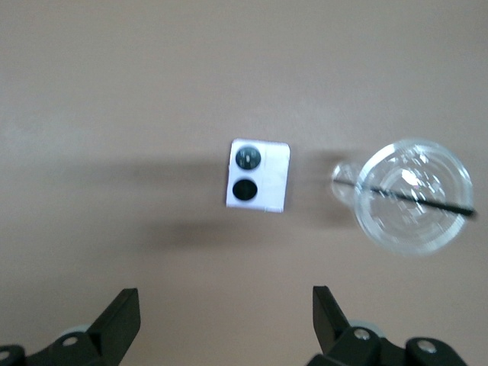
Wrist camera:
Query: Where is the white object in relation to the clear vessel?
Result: The white object is to the left of the clear vessel.
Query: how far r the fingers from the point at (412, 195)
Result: 7.5 inches.
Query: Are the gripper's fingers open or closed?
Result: The gripper's fingers are open, with a wide gap between them.
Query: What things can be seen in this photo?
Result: There is a white block-like object with two dark circles, a clear glass-like vessel with a dark stick, and two black gripper fingers, over a plain beige surface.
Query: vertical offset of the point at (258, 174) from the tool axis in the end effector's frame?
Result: 1.8 inches up.
